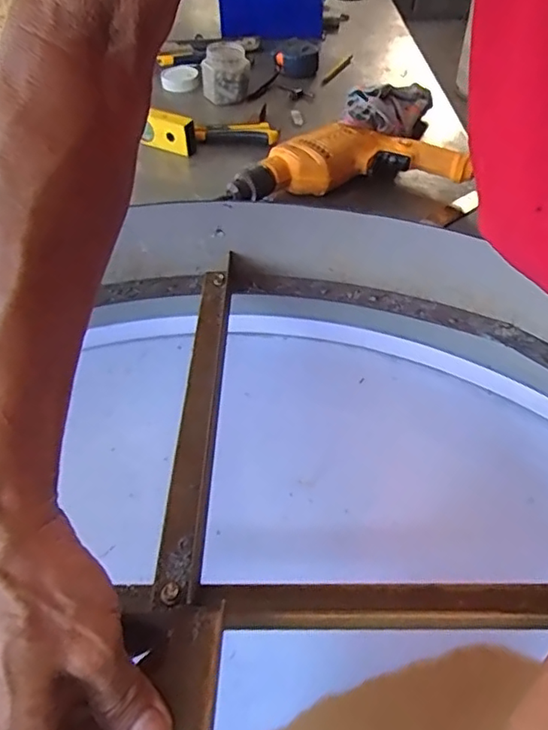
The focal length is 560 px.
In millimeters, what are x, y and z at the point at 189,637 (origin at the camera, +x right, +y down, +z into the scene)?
(-42, 132, 291)

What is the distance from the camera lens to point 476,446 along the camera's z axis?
1.585 feet

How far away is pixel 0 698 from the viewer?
225 mm

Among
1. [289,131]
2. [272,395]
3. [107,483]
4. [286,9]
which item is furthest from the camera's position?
[286,9]

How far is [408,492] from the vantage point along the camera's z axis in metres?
0.46

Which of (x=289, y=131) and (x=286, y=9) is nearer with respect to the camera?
(x=289, y=131)

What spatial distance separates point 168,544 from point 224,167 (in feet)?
1.84

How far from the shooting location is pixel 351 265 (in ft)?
1.58

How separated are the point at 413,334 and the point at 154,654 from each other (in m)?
0.33

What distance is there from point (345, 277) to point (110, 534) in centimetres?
28.2

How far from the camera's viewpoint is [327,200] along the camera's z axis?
0.73 meters

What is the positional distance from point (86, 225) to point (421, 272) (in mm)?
290

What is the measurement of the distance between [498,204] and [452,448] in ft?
0.73

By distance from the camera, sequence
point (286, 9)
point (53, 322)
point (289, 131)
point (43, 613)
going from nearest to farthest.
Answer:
point (43, 613)
point (53, 322)
point (289, 131)
point (286, 9)

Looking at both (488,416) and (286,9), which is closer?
(488,416)

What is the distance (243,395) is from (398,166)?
418 millimetres

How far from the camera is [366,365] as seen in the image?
53.3 cm

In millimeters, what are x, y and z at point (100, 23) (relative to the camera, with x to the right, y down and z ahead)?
(-81, -160, 250)

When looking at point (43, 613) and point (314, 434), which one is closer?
point (43, 613)

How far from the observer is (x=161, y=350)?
551mm

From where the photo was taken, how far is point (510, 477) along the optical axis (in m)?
0.46

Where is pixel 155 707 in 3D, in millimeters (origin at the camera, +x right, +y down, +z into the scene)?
(-52, 150, 264)

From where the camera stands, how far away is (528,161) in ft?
0.92
